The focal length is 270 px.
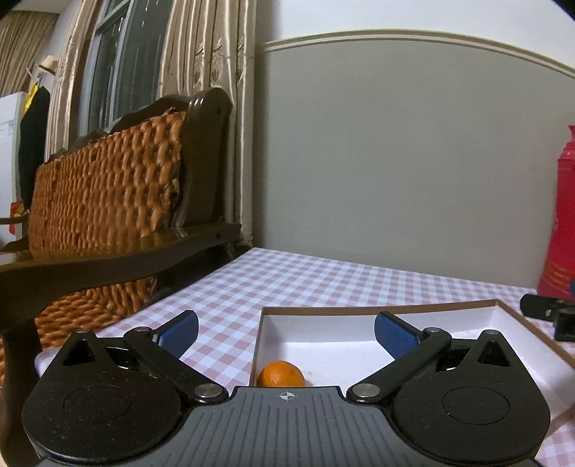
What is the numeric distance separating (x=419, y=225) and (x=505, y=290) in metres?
0.239

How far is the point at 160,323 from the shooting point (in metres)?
0.311

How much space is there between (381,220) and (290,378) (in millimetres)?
455

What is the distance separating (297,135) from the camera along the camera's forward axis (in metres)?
0.601

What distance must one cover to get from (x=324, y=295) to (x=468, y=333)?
22.8 cm

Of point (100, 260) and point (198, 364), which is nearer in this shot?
point (198, 364)

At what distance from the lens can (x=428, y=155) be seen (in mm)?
489

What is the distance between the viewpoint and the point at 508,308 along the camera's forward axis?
264mm

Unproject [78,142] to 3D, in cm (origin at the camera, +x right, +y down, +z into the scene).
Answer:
(-93.4, -46.9, 85.4)

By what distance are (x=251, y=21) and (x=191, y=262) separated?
63.4cm

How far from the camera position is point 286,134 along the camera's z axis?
2.007 ft

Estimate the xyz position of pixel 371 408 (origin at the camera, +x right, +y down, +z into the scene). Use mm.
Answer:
(20, 38, 54)

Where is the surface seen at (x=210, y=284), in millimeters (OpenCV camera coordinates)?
(-133, 62, 440)

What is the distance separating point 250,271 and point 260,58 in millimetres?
557

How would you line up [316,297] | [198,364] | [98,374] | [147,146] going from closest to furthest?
[98,374] → [198,364] → [316,297] → [147,146]

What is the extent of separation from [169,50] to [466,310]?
3.107 ft

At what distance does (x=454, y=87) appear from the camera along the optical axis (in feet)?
1.381

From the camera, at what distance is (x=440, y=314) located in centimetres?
28.6

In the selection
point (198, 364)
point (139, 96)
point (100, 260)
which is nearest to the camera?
point (198, 364)

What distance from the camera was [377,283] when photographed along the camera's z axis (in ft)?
1.528

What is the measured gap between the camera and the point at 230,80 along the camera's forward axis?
0.568 m

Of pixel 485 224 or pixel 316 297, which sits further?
pixel 485 224
